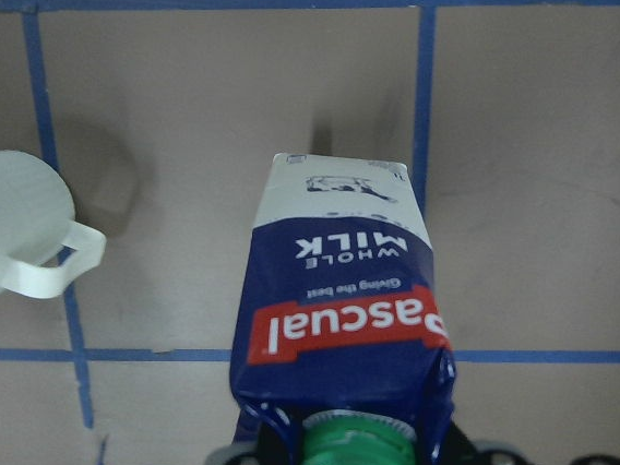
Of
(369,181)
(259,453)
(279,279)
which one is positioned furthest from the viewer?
(369,181)

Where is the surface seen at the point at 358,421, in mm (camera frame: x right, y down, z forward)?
(12, 47, 126)

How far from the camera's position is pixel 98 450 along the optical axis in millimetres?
398

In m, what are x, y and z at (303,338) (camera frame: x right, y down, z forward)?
(-0.002, 0.028, 0.135)

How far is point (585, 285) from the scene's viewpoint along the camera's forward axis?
13.64 inches

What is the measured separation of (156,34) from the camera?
310 millimetres

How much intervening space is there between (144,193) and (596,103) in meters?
0.296

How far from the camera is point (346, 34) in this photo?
30.6cm

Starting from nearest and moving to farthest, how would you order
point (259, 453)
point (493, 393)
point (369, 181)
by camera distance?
point (259, 453) → point (369, 181) → point (493, 393)

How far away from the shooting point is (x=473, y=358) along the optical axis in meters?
0.365

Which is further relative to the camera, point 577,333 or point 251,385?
point 577,333

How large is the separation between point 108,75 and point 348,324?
0.849 feet

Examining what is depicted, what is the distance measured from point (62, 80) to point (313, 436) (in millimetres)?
290

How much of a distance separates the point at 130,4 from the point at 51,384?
27.8 centimetres

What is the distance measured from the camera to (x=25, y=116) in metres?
0.328

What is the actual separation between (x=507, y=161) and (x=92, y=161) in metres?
0.271

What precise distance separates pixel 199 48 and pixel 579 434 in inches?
15.28

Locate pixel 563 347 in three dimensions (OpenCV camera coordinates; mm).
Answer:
(182, 83, 360)

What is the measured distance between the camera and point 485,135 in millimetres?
320

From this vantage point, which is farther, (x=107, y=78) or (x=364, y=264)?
(x=107, y=78)

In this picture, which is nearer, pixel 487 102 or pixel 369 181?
pixel 369 181

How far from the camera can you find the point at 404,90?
314 millimetres

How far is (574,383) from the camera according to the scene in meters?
0.368
